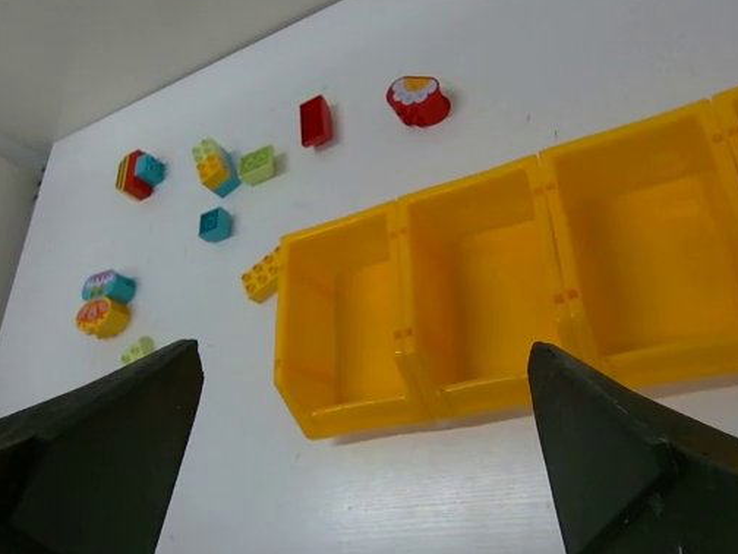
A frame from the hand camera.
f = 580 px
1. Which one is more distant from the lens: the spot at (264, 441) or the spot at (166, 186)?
the spot at (166, 186)
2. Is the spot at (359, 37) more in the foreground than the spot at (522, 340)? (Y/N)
N
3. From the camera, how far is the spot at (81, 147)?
about 95.9 centimeters
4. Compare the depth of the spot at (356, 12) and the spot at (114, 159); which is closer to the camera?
the spot at (356, 12)
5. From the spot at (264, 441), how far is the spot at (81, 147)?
about 66.7 centimeters
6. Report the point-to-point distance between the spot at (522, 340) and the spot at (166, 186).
about 55.0 centimeters
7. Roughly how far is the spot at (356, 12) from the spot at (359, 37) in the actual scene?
about 4.8 centimeters
